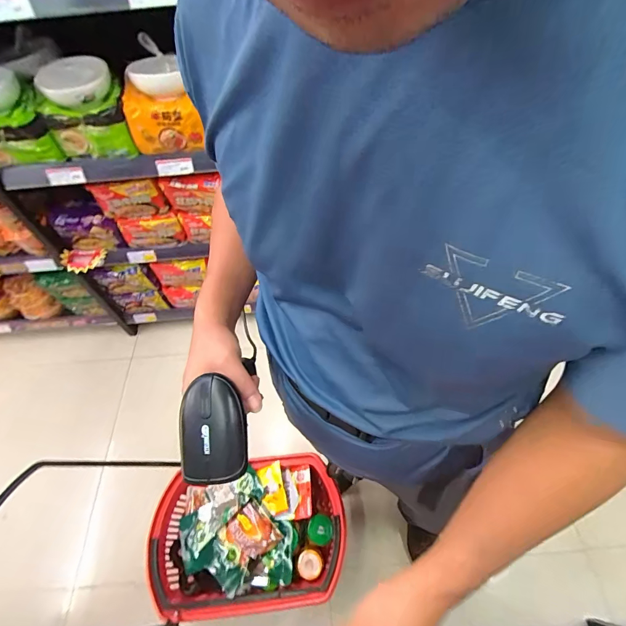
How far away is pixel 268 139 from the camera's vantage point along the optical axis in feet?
0.757

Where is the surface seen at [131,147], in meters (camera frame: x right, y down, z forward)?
(-0.471, -0.429, 0.902)

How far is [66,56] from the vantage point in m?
0.818

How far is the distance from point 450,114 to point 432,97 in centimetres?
1.1

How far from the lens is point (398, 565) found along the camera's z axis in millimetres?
1010

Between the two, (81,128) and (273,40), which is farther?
(81,128)

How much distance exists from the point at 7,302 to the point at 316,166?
176.8 centimetres

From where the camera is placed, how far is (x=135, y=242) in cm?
109.4

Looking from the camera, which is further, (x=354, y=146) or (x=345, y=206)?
(x=345, y=206)

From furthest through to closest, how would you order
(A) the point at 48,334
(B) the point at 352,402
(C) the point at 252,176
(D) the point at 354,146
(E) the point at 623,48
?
(A) the point at 48,334 → (B) the point at 352,402 → (C) the point at 252,176 → (D) the point at 354,146 → (E) the point at 623,48

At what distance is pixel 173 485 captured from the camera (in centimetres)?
89.3

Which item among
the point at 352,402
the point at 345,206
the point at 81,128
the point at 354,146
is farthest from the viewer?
the point at 81,128

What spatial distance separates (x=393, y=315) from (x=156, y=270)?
1.175m

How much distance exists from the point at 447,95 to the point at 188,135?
88.3cm

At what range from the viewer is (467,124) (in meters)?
0.154

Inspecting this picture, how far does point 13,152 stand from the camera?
0.909m

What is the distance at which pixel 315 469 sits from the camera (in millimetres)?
913

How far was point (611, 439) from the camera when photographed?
0.287m

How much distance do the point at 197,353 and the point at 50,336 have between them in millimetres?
1564

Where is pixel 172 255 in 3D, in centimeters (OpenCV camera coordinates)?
(-47.9, -19.6, 118.3)

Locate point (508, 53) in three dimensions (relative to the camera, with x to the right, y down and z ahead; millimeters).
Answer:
(76, -101, 135)

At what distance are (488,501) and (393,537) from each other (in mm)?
887

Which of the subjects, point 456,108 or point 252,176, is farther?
point 252,176
